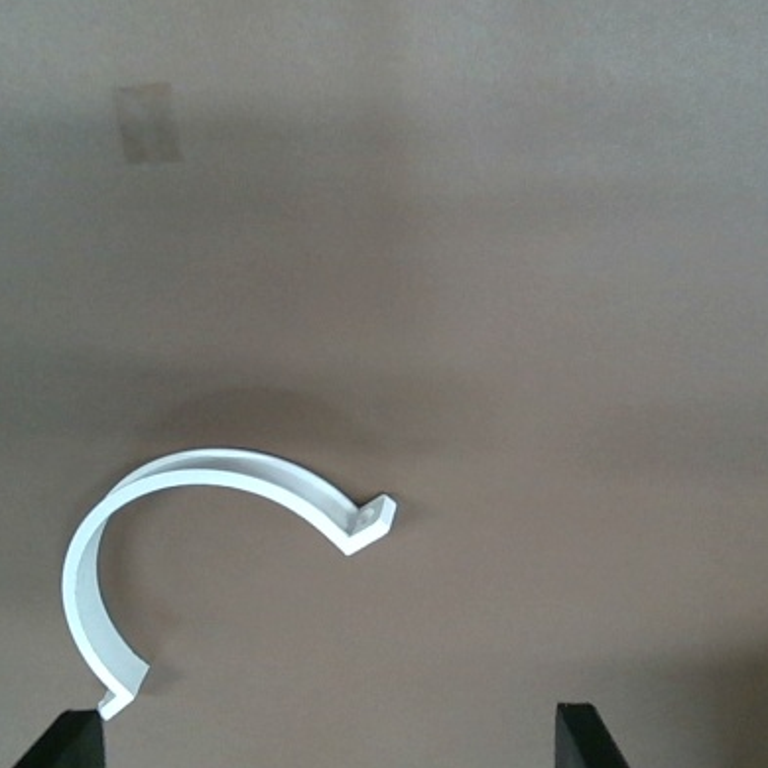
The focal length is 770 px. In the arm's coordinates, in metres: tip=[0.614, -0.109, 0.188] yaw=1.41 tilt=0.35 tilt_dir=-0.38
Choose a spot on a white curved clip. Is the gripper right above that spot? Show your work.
White curved clip: pixel (351, 526)
Where the gripper would land: (391, 389)
Error right in the picture ≈ -0.019 m
Error up in the picture ≈ -0.061 m
Picture right, in the arm's axes = (cos(yaw), sin(yaw)) = (cos(1.41), sin(1.41)) = (0.160, 0.987)
Picture up, in the arm's axes = (-sin(yaw), cos(yaw)) = (-0.987, 0.160)
Move = error right · picture right + error up · picture up = -0.019 · (0.160, 0.987) + (-0.061) · (-0.987, 0.160) = (0.057, -0.029) m
New position = tip + move = (0.614, -0.109) + (0.057, -0.029) = (0.671, -0.138) m
Distance to move = √(0.057² + (-0.029)²) = 0.064 m
Lined up (within 0.02 m)? 0.064 ≥ 0.02, so no
